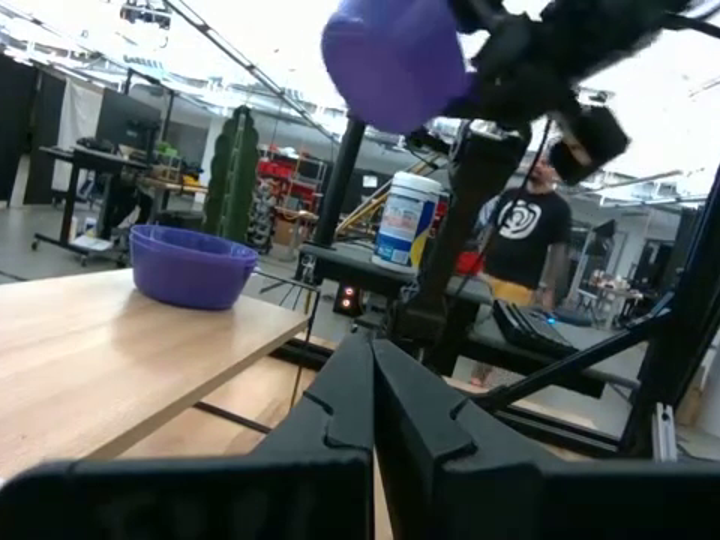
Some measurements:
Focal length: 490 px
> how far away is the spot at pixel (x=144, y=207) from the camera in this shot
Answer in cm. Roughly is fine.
353
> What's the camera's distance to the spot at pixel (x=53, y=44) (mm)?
3789
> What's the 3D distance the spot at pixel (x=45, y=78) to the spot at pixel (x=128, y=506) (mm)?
4346
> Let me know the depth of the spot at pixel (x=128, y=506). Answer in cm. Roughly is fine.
3
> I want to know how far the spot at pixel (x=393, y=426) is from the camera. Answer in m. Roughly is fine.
0.08
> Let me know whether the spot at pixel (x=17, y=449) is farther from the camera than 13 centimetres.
yes
